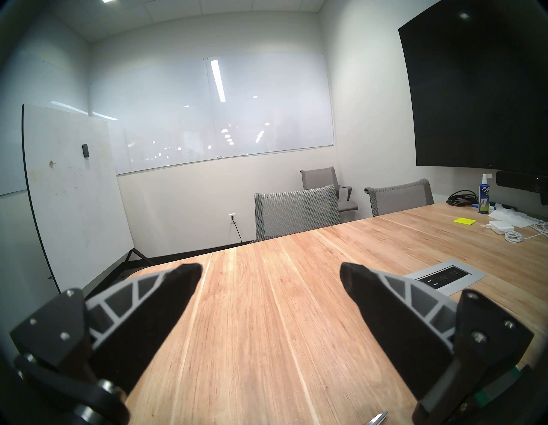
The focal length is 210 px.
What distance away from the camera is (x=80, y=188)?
5.152ft

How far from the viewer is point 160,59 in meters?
2.128

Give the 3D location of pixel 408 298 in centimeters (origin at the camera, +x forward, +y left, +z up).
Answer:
(6.9, -4.9, -3.2)

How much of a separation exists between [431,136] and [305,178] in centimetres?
150.2

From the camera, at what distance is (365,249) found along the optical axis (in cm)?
69.4

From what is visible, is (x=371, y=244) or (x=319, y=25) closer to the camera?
(x=371, y=244)

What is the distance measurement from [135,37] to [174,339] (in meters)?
3.227

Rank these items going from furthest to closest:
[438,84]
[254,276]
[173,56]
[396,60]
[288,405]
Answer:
[173,56]
[396,60]
[438,84]
[254,276]
[288,405]

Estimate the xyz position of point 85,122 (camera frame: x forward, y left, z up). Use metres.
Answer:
(1.633, 1.766, 0.837)

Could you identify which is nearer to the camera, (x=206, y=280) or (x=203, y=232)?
(x=206, y=280)

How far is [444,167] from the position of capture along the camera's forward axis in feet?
3.960

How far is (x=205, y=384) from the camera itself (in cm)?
29.0

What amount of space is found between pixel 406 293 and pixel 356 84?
2402 millimetres

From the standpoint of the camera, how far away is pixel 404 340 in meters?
0.063

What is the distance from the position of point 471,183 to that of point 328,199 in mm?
878

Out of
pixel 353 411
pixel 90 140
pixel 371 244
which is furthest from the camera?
pixel 90 140

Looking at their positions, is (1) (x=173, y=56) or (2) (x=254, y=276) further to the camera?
(1) (x=173, y=56)

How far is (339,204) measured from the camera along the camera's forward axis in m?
2.423

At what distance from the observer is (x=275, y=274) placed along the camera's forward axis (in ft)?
2.003

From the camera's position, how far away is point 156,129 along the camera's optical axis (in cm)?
228.4

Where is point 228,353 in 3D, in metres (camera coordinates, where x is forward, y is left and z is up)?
(0.352, 0.080, -0.258)

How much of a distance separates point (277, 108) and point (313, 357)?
2.601 meters

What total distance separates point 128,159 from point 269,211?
214.5 cm
